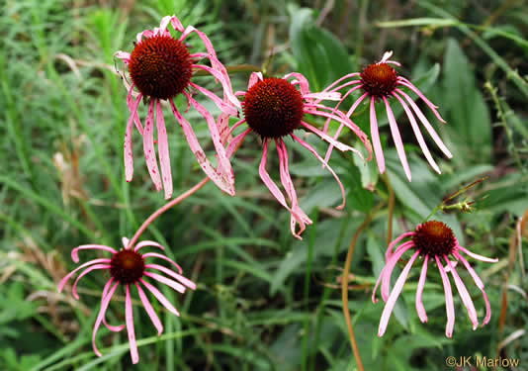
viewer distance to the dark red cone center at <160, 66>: 30.9cm.
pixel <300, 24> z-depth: 45.6cm.
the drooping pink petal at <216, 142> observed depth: 29.5cm.
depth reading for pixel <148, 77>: 31.5cm.
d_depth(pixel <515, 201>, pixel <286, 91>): 13.6cm.
